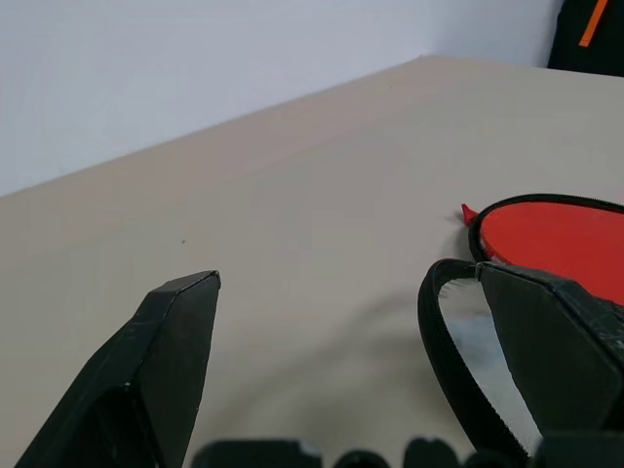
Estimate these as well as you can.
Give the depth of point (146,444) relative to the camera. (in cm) 6.2
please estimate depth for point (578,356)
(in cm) 6.5
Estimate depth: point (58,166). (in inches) 19.6
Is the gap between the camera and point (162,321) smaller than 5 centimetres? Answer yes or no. no
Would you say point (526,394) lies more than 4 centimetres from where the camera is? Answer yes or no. yes
